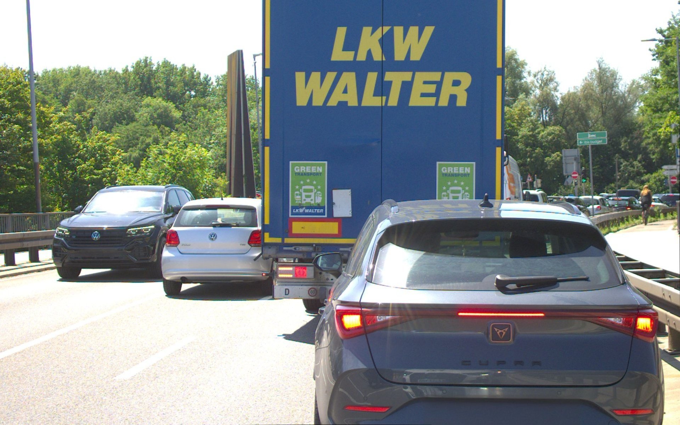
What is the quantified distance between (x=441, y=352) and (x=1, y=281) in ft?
54.7

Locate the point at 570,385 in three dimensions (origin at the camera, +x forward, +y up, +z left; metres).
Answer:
(5.27, -0.76, -1.01)

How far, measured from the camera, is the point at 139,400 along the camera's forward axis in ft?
29.1

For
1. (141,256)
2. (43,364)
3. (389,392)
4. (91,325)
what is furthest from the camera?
(141,256)

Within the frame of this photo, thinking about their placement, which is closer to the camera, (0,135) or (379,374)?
(379,374)

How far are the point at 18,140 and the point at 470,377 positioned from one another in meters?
30.4

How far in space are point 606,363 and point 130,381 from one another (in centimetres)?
529

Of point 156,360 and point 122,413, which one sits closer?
point 122,413

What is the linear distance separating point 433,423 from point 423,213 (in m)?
1.38

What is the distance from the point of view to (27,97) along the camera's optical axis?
36.8 meters

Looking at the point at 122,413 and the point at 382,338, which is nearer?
the point at 382,338

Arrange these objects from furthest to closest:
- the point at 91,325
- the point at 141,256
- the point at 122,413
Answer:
the point at 141,256, the point at 91,325, the point at 122,413

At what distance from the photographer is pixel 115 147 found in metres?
48.6

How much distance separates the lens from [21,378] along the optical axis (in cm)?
980

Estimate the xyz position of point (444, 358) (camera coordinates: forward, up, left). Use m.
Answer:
(5.37, -0.66, -0.47)

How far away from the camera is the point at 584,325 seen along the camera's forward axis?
5.36 meters

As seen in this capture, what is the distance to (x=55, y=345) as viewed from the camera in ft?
39.5

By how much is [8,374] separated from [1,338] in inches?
109

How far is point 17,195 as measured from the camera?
3531 centimetres

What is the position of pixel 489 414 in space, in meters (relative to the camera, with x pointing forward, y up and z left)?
(5.30, -0.89, -0.66)

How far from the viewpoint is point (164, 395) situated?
29.8 feet

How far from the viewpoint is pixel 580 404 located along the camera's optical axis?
207 inches

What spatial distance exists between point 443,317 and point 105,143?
43.8m
